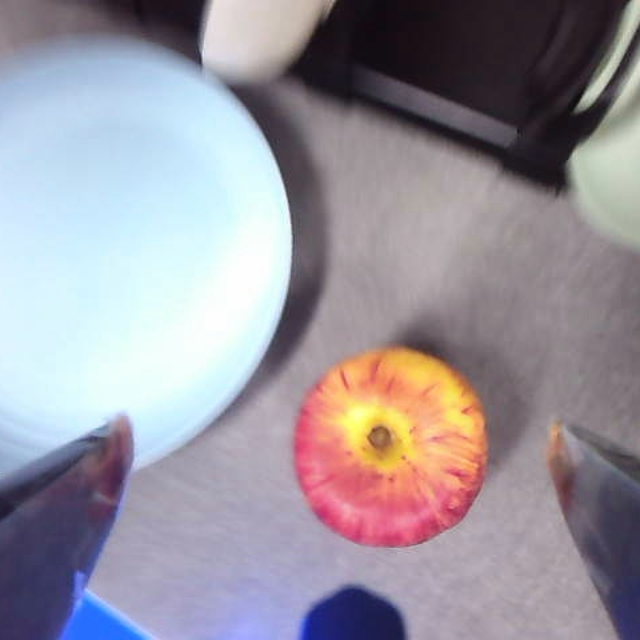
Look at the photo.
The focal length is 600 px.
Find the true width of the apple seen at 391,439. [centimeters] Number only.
6.3

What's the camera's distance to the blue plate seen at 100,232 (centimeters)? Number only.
27.9

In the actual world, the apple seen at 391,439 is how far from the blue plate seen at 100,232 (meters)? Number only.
0.172

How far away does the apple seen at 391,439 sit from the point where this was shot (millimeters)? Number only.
195

